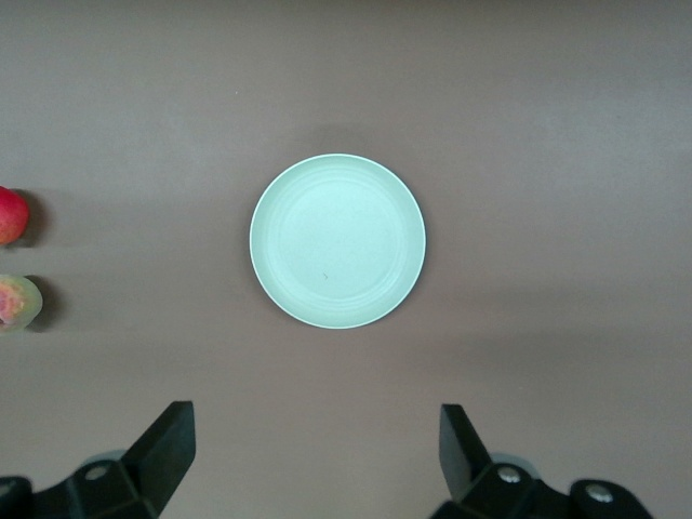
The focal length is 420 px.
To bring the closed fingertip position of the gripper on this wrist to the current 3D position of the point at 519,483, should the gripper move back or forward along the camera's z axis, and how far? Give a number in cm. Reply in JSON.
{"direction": "back", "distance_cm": 6.3}

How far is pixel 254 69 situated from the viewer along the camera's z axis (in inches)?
20.90

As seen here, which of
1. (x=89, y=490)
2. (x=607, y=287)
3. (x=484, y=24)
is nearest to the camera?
(x=89, y=490)

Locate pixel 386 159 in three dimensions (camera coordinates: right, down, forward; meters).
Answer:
(0.049, -0.132, 0.543)

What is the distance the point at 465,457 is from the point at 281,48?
537 millimetres

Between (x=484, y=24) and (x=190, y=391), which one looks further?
(x=190, y=391)

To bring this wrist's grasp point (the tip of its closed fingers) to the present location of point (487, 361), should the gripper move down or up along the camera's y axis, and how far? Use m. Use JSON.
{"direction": "down", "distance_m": 0.078}

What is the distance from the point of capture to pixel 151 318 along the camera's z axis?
577mm

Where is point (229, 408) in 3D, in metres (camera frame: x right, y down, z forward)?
(-0.168, 0.208, 0.588)

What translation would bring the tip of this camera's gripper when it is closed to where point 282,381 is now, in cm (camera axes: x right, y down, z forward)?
(-8.1, 10.7, 41.8)

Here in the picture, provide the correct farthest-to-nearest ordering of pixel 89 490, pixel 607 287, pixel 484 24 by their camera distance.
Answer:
pixel 607 287 > pixel 484 24 > pixel 89 490

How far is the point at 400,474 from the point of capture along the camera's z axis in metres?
0.59

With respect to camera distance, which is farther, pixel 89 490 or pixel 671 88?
pixel 671 88

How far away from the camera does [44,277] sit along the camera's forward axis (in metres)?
0.57

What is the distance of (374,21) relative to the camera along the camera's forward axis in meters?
0.52

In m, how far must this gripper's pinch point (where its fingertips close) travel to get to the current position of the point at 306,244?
0.40

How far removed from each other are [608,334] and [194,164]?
60.0 cm

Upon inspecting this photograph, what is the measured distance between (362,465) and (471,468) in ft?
1.75

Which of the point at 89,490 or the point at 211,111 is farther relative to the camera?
the point at 211,111

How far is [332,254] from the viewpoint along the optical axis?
1.812 feet

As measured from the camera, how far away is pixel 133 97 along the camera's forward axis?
0.54 m

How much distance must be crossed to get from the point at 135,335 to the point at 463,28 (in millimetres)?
596

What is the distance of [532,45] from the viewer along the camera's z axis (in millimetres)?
521

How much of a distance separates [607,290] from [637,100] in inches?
9.71

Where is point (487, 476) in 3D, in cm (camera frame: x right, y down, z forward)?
(3.5, 5.5, 10.5)

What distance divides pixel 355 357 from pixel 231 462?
9.35 inches

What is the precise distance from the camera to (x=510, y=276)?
557 millimetres
